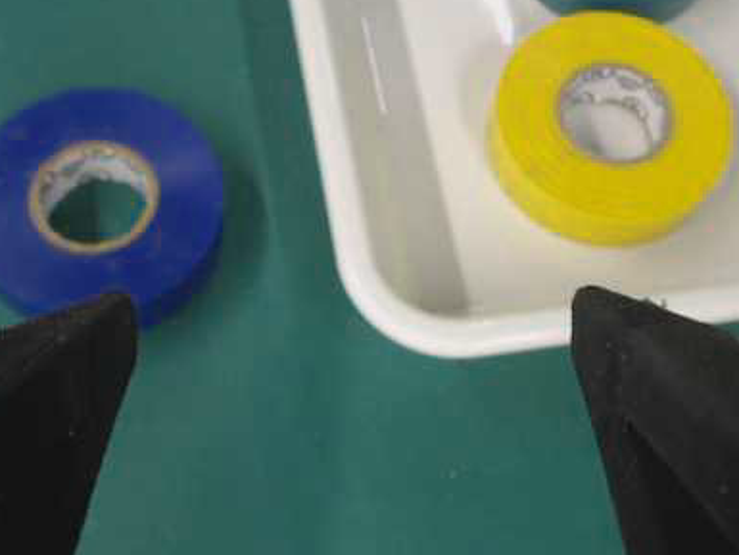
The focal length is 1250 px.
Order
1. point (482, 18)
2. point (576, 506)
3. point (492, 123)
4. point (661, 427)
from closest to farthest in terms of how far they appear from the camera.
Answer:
point (661, 427)
point (576, 506)
point (492, 123)
point (482, 18)

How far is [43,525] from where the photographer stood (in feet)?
0.421

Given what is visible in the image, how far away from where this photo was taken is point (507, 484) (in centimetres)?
35.1

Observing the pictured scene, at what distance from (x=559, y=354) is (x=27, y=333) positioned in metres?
0.256

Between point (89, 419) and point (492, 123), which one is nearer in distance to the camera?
point (89, 419)

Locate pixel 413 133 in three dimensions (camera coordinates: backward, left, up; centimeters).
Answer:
(-39.7, -1.4, 4.6)

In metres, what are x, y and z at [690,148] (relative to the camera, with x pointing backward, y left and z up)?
(-0.380, -0.097, 0.039)

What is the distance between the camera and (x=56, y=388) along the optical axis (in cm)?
12.7

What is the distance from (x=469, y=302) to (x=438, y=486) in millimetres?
58

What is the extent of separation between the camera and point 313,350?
36.4cm

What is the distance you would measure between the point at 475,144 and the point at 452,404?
88mm

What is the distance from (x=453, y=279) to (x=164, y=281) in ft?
0.285

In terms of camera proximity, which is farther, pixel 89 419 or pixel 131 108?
pixel 131 108

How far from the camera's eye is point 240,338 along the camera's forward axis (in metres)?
0.364

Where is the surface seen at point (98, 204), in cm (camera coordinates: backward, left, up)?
(-37.9, 8.2, 2.2)

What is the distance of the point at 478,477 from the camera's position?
1.153 feet

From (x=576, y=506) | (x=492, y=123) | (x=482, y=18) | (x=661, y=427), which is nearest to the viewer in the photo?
(x=661, y=427)

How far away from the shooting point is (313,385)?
36.0 centimetres

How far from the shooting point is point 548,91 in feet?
1.263

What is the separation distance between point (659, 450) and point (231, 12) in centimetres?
32.2

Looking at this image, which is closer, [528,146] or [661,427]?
[661,427]

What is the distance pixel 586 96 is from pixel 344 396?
0.125m

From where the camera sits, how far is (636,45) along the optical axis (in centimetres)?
39.4
